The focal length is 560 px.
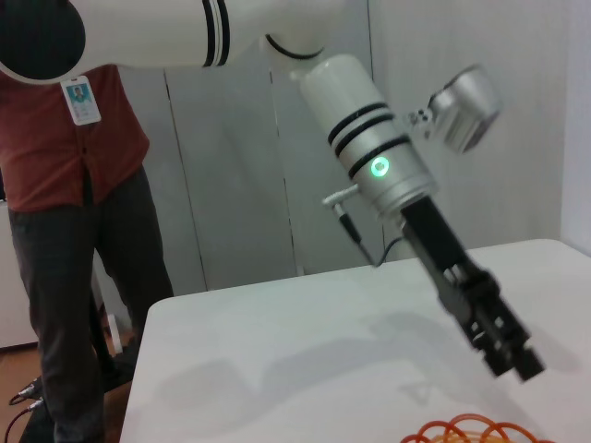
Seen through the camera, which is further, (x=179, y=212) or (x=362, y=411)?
(x=179, y=212)

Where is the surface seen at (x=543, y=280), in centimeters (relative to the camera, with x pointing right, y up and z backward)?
(31.3, -7.4, -73.2)

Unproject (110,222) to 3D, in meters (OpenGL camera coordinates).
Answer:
(-0.447, 0.001, -1.312)

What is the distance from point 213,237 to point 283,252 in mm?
276

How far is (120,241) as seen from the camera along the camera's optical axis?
1.343 meters

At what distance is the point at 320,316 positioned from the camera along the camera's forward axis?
2.244 feet

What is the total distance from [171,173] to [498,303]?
172.8 cm

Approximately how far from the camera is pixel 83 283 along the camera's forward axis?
4.134ft

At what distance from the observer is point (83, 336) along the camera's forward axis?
4.252ft

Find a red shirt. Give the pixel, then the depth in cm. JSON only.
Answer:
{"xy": [75, 157], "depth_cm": 116.9}

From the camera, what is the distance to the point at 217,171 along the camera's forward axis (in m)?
2.026

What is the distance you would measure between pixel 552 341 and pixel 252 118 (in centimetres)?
152.3

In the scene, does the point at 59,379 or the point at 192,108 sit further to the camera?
the point at 192,108

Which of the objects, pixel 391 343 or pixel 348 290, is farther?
pixel 348 290

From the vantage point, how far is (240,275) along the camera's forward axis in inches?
85.94

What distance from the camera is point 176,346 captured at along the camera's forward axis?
644 mm

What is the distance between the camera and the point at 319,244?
2178mm

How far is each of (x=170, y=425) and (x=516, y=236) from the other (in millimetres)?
890
